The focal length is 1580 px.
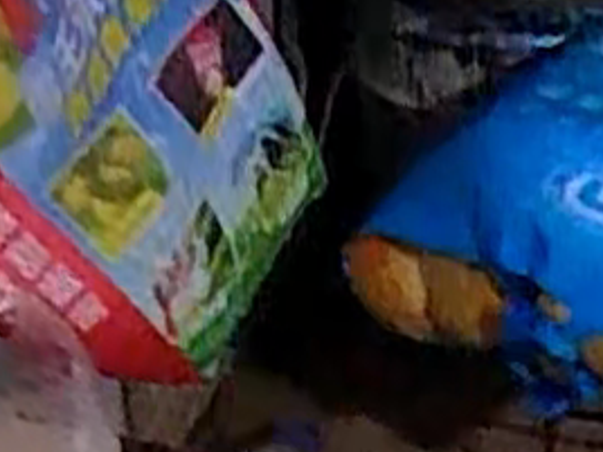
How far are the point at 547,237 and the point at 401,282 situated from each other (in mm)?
130

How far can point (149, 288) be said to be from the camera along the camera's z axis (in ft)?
2.780

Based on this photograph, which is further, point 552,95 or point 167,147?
point 552,95

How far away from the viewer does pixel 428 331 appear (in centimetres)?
105.2

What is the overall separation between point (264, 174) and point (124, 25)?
132 millimetres

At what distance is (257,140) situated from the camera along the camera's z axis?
0.915m

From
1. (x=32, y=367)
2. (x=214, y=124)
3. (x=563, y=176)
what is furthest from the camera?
(x=563, y=176)

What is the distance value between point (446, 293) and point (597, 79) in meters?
0.203

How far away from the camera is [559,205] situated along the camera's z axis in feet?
3.314

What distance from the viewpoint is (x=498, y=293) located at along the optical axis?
99.9 cm

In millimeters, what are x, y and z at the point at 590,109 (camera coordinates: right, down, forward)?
(201, -81, 1093)

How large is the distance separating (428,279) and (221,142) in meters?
0.200

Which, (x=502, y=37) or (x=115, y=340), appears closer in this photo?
(x=115, y=340)

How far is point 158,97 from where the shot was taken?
0.858 metres

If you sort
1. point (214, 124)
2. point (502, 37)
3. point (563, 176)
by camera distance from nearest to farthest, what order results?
point (214, 124), point (563, 176), point (502, 37)

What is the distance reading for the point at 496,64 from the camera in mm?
1253

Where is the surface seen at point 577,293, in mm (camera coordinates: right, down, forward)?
(168, 41, 955)

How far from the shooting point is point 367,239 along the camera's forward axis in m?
1.059

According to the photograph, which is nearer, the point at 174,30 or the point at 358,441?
the point at 174,30

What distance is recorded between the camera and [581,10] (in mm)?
1204

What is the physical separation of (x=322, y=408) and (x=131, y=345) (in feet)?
1.423

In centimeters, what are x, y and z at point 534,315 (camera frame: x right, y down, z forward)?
(14.6, 5.6, 98.4)

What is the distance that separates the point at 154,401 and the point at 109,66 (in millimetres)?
414
